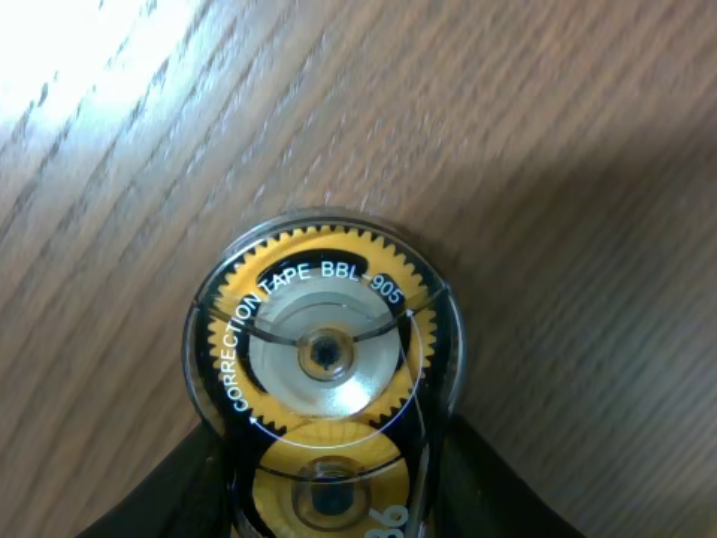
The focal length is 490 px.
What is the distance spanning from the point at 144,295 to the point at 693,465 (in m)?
0.125

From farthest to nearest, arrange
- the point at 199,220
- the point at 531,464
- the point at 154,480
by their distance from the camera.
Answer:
1. the point at 531,464
2. the point at 199,220
3. the point at 154,480

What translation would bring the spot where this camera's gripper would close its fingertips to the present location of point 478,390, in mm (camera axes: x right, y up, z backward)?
(32, 9, -7)

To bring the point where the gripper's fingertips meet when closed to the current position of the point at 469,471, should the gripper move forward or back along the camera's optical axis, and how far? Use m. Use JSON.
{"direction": "back", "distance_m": 0.023}

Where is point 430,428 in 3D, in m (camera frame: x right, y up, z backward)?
(0.012, -0.027, -0.083)

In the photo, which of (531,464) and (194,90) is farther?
(531,464)

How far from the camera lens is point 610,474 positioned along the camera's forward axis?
0.111 meters

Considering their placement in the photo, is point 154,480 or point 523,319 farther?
point 523,319

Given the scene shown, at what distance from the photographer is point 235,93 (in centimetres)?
8.2

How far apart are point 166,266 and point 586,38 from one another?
8.5cm

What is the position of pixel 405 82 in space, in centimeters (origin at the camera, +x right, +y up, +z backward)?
(0.8, 3.2, -8.5)

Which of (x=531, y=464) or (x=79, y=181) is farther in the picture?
(x=531, y=464)

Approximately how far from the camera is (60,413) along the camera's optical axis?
0.093 meters

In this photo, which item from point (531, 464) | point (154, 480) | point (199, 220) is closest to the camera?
point (154, 480)

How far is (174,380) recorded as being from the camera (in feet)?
0.308

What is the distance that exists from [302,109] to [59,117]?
0.042m

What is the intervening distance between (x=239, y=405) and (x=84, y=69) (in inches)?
2.44

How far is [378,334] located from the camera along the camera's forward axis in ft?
0.266

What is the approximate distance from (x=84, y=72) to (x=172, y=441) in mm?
72

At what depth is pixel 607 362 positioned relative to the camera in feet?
0.341

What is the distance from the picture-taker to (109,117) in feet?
0.264

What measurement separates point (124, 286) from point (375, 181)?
5.1 cm

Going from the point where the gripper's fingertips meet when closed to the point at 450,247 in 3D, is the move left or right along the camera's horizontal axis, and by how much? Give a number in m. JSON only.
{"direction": "right", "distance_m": 0.024}

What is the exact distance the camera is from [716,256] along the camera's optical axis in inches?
3.97

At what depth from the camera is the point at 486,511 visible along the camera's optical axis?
0.064m

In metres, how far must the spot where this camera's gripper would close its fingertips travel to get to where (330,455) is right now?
0.017

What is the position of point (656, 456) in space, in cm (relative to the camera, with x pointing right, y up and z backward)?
(6.6, -4.2, -11.2)
